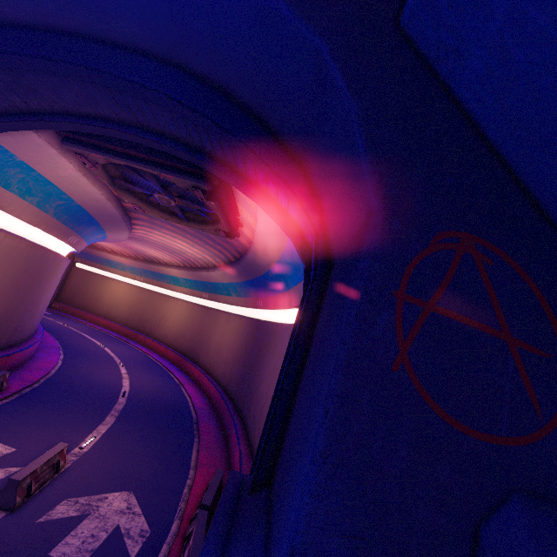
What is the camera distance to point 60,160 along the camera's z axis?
1116 centimetres

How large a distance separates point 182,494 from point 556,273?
13.6 metres

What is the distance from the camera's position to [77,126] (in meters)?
8.66

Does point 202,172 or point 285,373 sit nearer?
point 285,373

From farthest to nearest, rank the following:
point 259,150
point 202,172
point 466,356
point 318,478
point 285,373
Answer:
point 202,172
point 259,150
point 285,373
point 466,356
point 318,478

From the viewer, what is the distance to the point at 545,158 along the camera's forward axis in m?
2.58

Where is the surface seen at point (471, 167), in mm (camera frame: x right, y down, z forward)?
(2025, -1166, 2926)

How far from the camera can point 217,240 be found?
19656 mm

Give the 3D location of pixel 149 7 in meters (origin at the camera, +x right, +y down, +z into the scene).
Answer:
(-2.43, -5.10, 5.24)

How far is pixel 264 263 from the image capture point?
15.8 metres

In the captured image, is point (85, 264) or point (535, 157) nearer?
point (535, 157)

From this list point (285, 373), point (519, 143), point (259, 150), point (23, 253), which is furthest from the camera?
point (23, 253)

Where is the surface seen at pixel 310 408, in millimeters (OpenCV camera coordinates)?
(350, 1432, 3064)

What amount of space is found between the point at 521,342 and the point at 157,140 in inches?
375

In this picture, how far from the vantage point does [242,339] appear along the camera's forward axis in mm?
23578

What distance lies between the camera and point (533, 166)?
8.84 ft

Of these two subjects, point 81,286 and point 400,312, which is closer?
point 400,312

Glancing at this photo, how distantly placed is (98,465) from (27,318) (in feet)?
40.1

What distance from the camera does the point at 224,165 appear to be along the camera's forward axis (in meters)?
8.17

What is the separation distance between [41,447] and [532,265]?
16109 millimetres

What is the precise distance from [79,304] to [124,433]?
133 feet

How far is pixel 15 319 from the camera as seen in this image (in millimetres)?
16281

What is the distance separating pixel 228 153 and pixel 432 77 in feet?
17.7
